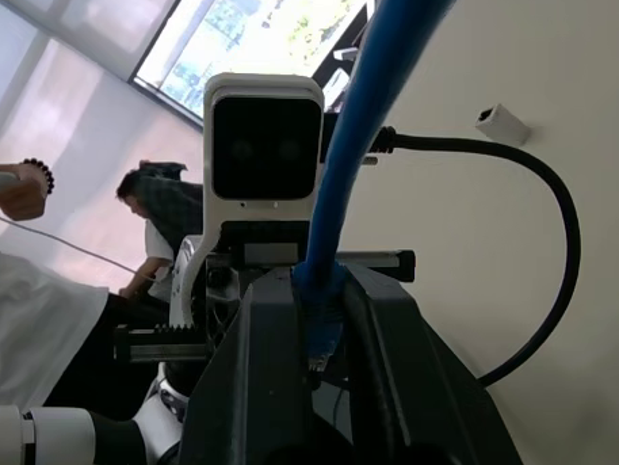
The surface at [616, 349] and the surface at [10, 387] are 83.0 centimetres apart.
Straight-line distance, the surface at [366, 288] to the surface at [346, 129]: 2.7 centimetres.
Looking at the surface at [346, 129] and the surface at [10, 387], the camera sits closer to the surface at [346, 129].
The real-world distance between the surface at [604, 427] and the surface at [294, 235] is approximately 16.8 centimetres.
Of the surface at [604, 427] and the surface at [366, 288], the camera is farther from the surface at [604, 427].
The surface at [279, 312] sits 7.7 centimetres from the camera.
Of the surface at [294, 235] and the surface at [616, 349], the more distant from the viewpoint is the surface at [616, 349].
